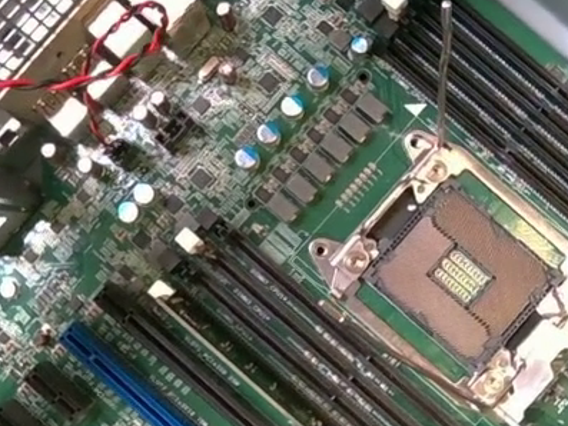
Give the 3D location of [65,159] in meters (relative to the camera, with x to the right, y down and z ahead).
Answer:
(-0.087, -0.021, 0.226)

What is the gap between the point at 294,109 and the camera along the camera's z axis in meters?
0.215

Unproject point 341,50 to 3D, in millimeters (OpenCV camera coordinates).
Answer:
(22, -63, 224)

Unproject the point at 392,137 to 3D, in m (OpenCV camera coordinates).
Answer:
(0.043, -0.029, 0.222)

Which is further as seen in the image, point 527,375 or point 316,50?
point 316,50

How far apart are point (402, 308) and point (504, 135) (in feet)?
0.257

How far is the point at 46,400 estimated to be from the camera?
0.717 feet

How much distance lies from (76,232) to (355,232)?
0.361ft

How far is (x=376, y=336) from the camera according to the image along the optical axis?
21.8cm

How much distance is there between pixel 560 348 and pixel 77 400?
0.181m

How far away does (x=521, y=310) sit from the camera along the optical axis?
0.214m

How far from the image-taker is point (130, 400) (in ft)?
0.682

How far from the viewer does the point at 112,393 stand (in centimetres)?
21.9

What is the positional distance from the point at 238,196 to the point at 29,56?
8.7 centimetres

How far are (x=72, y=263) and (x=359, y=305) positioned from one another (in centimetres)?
11.5

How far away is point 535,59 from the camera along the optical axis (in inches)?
8.73

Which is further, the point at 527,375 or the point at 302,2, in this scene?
the point at 302,2

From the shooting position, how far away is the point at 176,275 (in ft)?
0.714

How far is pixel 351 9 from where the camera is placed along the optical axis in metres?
0.226

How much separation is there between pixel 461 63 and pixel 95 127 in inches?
5.75
